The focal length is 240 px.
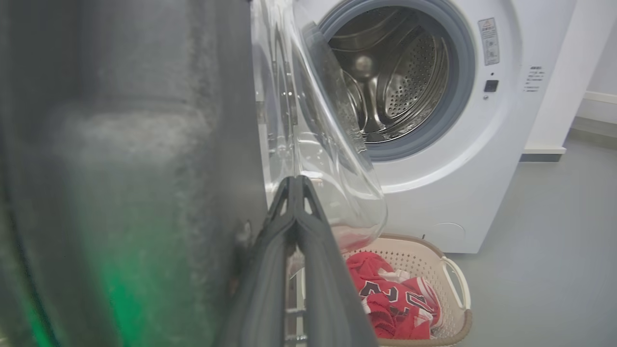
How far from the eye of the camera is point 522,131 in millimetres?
462

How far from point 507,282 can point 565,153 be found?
105.1 cm

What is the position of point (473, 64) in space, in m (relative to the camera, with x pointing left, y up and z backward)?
(-0.316, 0.196, -0.432)

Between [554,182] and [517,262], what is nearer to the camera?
[517,262]

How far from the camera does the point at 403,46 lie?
0.752 m

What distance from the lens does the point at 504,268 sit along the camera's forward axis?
24.80 inches

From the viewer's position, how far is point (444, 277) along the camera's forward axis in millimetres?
485

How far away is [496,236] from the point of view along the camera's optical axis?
0.726 m

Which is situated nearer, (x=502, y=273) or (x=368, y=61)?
(x=502, y=273)

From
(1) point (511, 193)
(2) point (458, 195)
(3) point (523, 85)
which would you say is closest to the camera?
(3) point (523, 85)

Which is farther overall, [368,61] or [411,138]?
[368,61]

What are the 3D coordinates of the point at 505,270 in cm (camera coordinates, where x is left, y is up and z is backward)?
(-54.9, -28.4, -62.2)

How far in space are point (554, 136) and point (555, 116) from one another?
0.101 m

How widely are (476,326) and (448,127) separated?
1.484ft

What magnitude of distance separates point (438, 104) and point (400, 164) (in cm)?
15.5

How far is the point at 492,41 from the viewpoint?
409 millimetres

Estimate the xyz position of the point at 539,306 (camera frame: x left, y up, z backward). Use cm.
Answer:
(-56.3, -33.7, -52.9)

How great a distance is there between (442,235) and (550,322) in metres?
0.292

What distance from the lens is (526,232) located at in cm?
73.1

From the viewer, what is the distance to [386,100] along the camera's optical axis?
33.36 inches

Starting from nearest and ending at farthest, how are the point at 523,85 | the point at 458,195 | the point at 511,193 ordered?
1. the point at 523,85
2. the point at 458,195
3. the point at 511,193

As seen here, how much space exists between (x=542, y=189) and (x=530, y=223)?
272 mm

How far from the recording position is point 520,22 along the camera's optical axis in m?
0.373
